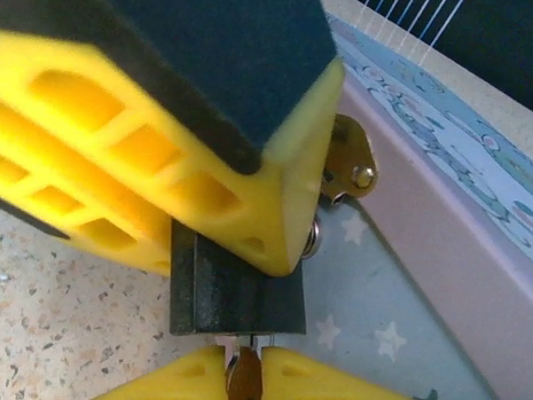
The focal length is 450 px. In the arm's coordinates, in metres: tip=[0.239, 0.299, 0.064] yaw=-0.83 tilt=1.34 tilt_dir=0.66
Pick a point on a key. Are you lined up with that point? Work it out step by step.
Key: pixel (244, 381)
Where the gripper would land if it went straight down: (246, 371)
Offset right in the picture ≈ -0.001 m
Offset up in the picture ≈ -0.004 m
Picture right, in the arm's axes = (cos(yaw), sin(yaw)) = (cos(-0.83), sin(-0.83)) = (0.675, -0.738)
Picture up, in the arm's axes = (-sin(yaw), cos(yaw)) = (0.738, 0.675)
Move = offset right × picture right + offset up × picture up = -0.001 × (0.675, -0.738) + (-0.004) × (0.738, 0.675) = (-0.004, -0.002) m
New position = tip + move = (0.239, 0.299) + (-0.004, -0.002) = (0.235, 0.297) m
Length of the move = √((-0.004)² + (-0.002)²) = 0.004 m
Lined up (within 0.02 m)? 0.004 < 0.02, so yes
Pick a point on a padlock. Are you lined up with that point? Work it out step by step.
Padlock: pixel (236, 290)
Where the gripper would land if it went straight down: (246, 371)
Offset right in the picture ≈ -0.009 m
Offset up in the picture ≈ 0.004 m
Picture right, in the arm's axes = (cos(yaw), sin(yaw)) = (cos(-0.83), sin(-0.83)) = (0.675, -0.738)
Picture up, in the arm's axes = (-sin(yaw), cos(yaw)) = (0.738, 0.675)
Move = offset right × picture right + offset up × picture up = -0.009 × (0.675, -0.738) + 0.004 × (0.738, 0.675) = (-0.003, 0.009) m
New position = tip + move = (0.239, 0.299) + (-0.003, 0.009) = (0.236, 0.308) m
Length of the move = √((-0.003)² + 0.009²) = 0.009 m
Lined up (within 0.02 m)? 0.009 < 0.02, so yes
